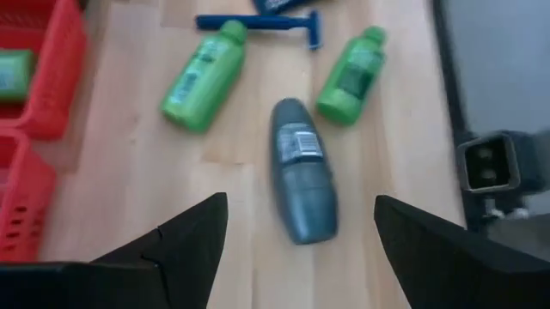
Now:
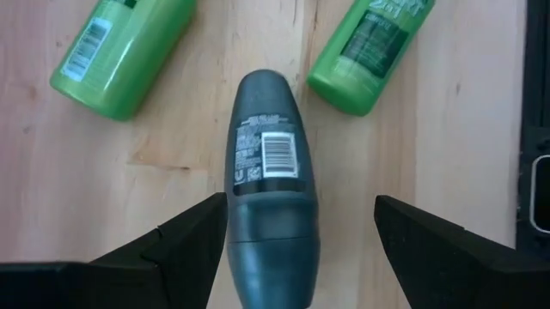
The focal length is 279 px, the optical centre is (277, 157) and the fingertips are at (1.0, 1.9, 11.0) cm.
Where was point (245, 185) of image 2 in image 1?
[290, 161]
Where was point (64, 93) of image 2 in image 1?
[170, 114]
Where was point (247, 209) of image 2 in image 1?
[292, 174]
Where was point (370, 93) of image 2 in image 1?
[355, 108]
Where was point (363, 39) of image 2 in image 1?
[347, 77]
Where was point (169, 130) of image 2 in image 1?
[227, 140]
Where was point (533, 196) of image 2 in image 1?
[466, 169]
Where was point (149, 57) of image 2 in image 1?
[220, 92]
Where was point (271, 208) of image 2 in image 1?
[308, 171]
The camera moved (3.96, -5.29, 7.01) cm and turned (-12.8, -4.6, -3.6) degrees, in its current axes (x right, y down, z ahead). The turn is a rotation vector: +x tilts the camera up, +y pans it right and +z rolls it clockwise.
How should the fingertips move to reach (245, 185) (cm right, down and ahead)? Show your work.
Same point in image 1: (290, 161)
Lens distortion: small
Without the rotation = (290, 161) rotated by (12.8, 4.6, 3.6) degrees = (315, 99)
Shift in y = 99 - 185 = -86 px
Pixels from centre = 99 - 157 = -58 px
Depth = (focal length * move down - pixels from centre * move ahead) / shift = (279 * (-5.29) - (-58) * 7.01) / (-86) = (-1475.91 - (-406.58)) / (-86) = -1069.33 / (-86) = 12.4 cm
Right of the camera = (x - centre x) * depth / focal length = (245 - 277) * 12.4 / 279 = -1.4 cm
Down from the camera = (y - centre y) * depth / focal length = (185 - 157) * 12.4 / 279 = 1.2 cm
From the fingertips = (right, down, depth) - fingertips = (-1.4, 1.2, 12.4) - (1.0, 1.9, 11.0) = (-2.4, -0.7, 1.4) cm
Is that point where the fingertips would close? no
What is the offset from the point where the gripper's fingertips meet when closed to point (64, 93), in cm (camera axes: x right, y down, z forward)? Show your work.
Same point in image 1: (170, 114)
Lens distortion: small
Without the rotation = (170, 114) rotated by (12.8, 4.6, 3.6) degrees = (194, 43)
Shift in x = 194 - 64 = 130 px
Pixels from centre = 194 - 277 = -83 px
Depth = (focal length * move right - pixels from centre * move ahead) / shift = (279 * 3.96 - (-83) * 7.01) / 130 = (1104.84 - (-581.83)) / 130 = 1686.67 / 130 = 13.0 cm
Right of the camera ~ -10.1 cm
Down from the camera ~ -3.0 cm
From the fingertips = (right, down, depth) - fingertips = (-10.1, -3.0, 13.0) - (1.0, 1.9, 11.0) = (-11.1, -4.9, 2.0) cm
Is that point where the fingertips would close? no
